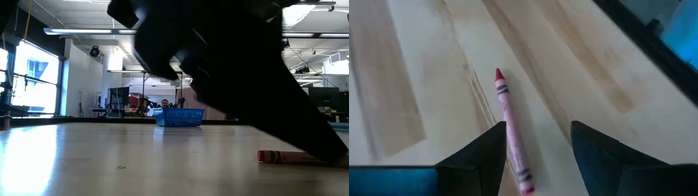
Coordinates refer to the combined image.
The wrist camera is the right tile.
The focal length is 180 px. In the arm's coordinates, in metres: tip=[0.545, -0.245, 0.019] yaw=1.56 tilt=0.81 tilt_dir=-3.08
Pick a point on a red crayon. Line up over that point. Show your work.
Red crayon: pixel (511, 130)
Spot straight below the gripper: (541, 137)
Error right in the picture ≈ -0.020 m
Error up in the picture ≈ 0.004 m
Picture right, in the arm's axes = (cos(yaw), sin(yaw)) = (cos(1.56), sin(1.56)) = (0.011, 1.000)
Picture up, in the arm's axes = (-sin(yaw), cos(yaw)) = (-1.000, 0.011)
Move = error right * picture right + error up * picture up = -0.020 * (0.011, 1.000) + 0.004 * (-1.000, 0.011) = (-0.004, -0.020) m
Target = tip + move = (0.545, -0.245) + (-0.004, -0.020) = (0.541, -0.265) m
Length of the move = sqrt((-0.004)^2 + (-0.020)^2) = 0.02040 m
Lined up before moving (within 0.02 m)? 0.02040 >= 0.02, so no
